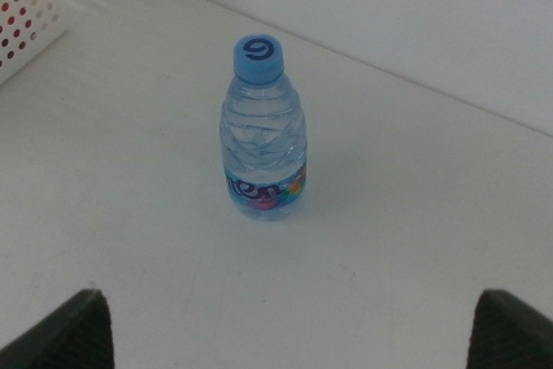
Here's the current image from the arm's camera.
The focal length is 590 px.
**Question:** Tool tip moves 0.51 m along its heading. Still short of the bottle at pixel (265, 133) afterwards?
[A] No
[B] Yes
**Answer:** [A] No

